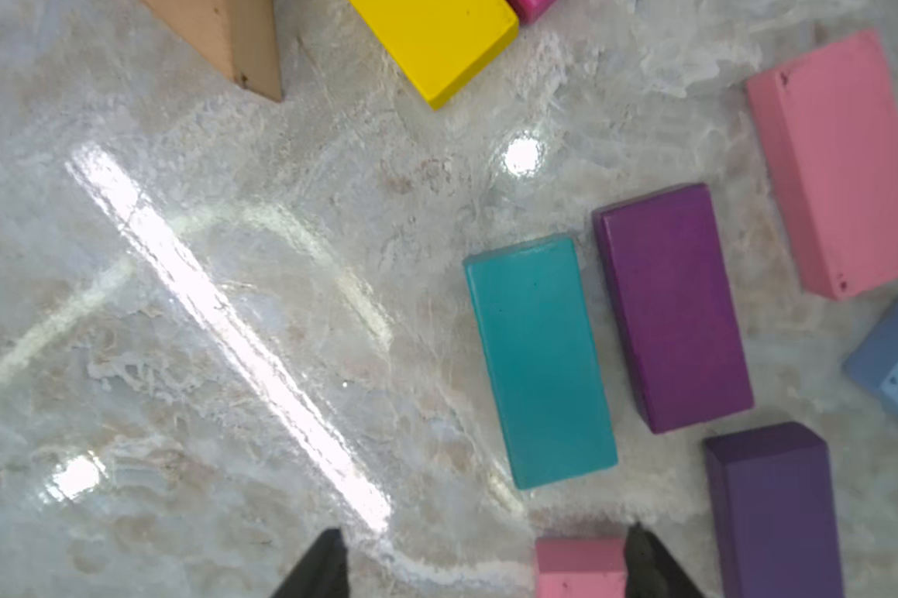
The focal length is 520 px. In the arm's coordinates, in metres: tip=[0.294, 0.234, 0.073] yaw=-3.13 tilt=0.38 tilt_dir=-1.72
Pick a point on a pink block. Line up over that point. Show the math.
Pink block: pixel (824, 106)
Where the gripper would land: (484, 419)
Error right in the picture ≈ 0.089 m
Error up in the picture ≈ 0.085 m
Picture right, in the arm's axes = (cos(yaw), sin(yaw)) = (cos(-3.13), sin(-3.13)) = (-1.000, -0.012)
Picture up, in the arm's axes = (-sin(yaw), cos(yaw)) = (0.012, -1.000)
Move = error right * picture right + error up * picture up = 0.089 * (-1.000, -0.012) + 0.085 * (0.012, -1.000) = (-0.088, -0.086) m
New position = tip + move = (0.294, 0.234) + (-0.088, -0.086) = (0.206, 0.148) m
Distance to move = sqrt((-0.088)^2 + (-0.086)^2) = 0.123 m
Lined up before moving (within 0.02 m)? 0.123 >= 0.02, so no
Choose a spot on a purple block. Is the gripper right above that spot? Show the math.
Purple block: pixel (772, 464)
Where the gripper would land: (484, 419)
Error right in the picture ≈ 0.080 m
Error up in the picture ≈ -0.007 m
Picture right, in the arm's axes = (cos(yaw), sin(yaw)) = (cos(-3.13), sin(-3.13)) = (-1.000, -0.012)
Picture up, in the arm's axes = (-sin(yaw), cos(yaw)) = (0.012, -1.000)
Move = error right * picture right + error up * picture up = 0.080 * (-1.000, -0.012) + (-0.007) * (0.012, -1.000) = (-0.080, 0.006) m
New position = tip + move = (0.294, 0.234) + (-0.080, 0.006) = (0.214, 0.240) m
Distance to move = sqrt((-0.080)^2 + 0.006^2) = 0.080 m
Lined up (within 0.02 m)? 0.080 >= 0.02, so no
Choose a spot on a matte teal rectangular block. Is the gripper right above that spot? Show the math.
Matte teal rectangular block: pixel (524, 280)
Where the gripper would land: (484, 419)
Error right in the picture ≈ 0.009 m
Error up in the picture ≈ 0.042 m
Picture right, in the arm's axes = (cos(yaw), sin(yaw)) = (cos(-3.13), sin(-3.13)) = (-1.000, -0.012)
Picture up, in the arm's axes = (-sin(yaw), cos(yaw)) = (0.012, -1.000)
Move = error right * picture right + error up * picture up = 0.009 * (-1.000, -0.012) + 0.042 * (0.012, -1.000) = (-0.008, -0.042) m
New position = tip + move = (0.294, 0.234) + (-0.008, -0.042) = (0.286, 0.192) m
Distance to move = sqrt((-0.008)^2 + (-0.042)^2) = 0.043 m
Lined up (within 0.02 m)? 0.043 >= 0.02, so no
